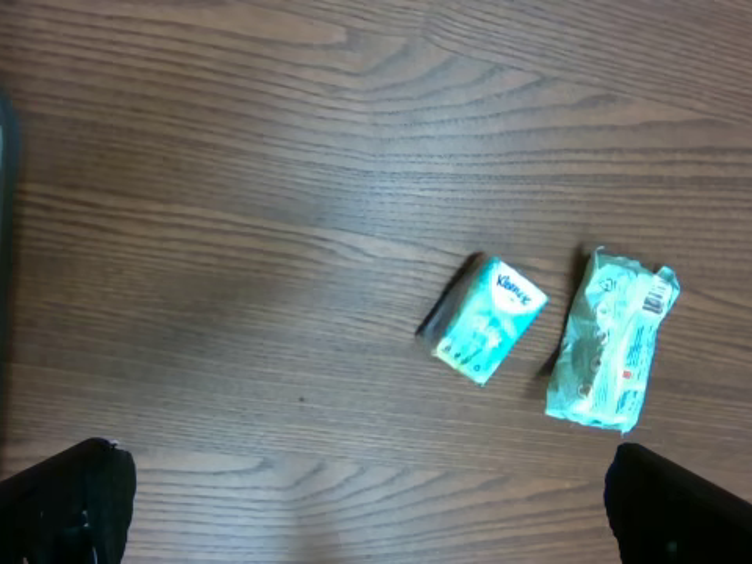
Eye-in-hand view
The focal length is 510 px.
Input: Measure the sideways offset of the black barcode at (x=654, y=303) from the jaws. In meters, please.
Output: 0.199 meters right.
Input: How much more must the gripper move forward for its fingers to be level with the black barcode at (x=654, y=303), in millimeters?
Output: 237 millimeters.
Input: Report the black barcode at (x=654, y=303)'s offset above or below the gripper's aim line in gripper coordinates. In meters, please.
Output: 0.094 meters down.
